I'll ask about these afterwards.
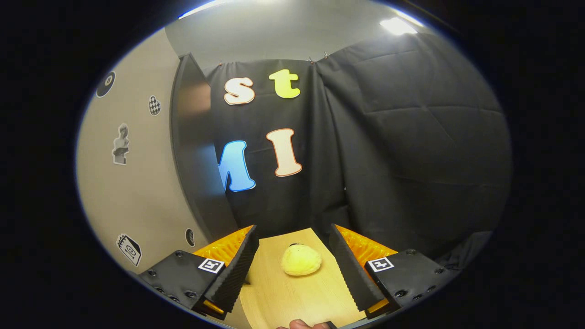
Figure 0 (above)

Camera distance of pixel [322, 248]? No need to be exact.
649 millimetres
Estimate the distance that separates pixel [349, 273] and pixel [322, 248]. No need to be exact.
704 millimetres
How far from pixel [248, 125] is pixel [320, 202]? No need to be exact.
705 millimetres
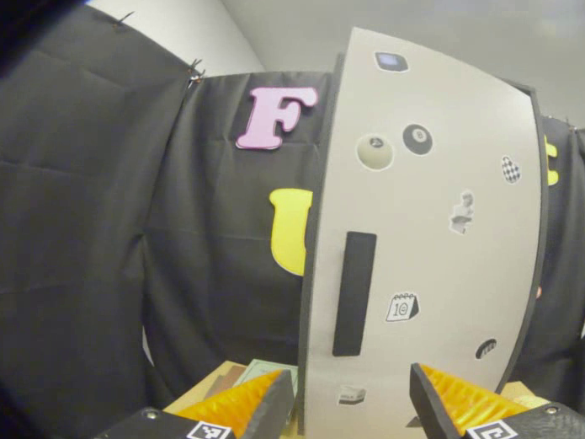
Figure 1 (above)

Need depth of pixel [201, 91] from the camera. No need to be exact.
1101 millimetres
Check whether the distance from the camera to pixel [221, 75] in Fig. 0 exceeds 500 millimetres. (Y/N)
Y
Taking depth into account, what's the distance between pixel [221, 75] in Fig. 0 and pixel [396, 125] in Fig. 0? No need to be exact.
1057 millimetres
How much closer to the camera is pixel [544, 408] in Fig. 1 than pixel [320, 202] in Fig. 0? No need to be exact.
880 millimetres
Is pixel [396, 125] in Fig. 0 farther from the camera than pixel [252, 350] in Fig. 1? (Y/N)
N
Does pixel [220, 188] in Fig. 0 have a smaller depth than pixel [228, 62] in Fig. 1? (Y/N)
Y
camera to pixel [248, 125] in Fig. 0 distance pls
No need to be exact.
795 millimetres
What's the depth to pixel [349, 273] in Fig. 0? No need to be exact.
73 millimetres
